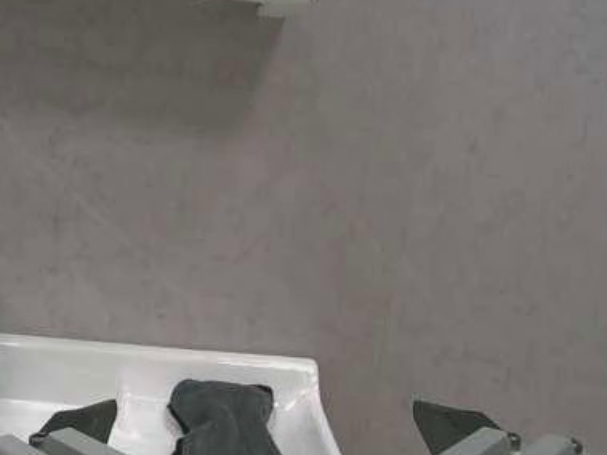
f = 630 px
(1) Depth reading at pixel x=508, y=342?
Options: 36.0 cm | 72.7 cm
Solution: 72.7 cm
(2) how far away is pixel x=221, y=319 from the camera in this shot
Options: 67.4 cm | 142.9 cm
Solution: 67.4 cm
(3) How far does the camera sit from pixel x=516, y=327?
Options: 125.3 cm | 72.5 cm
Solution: 72.5 cm
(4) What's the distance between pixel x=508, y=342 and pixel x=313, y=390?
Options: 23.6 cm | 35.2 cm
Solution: 23.6 cm
